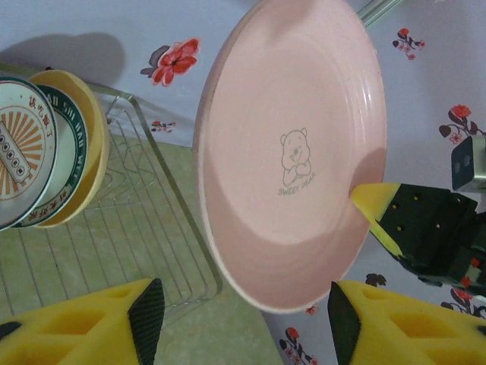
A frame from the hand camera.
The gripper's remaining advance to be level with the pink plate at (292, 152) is 0.12 m.
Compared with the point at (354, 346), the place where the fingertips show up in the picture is higher.
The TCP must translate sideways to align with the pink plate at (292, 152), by 0.03 m right.
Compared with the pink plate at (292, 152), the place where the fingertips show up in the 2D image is lower.
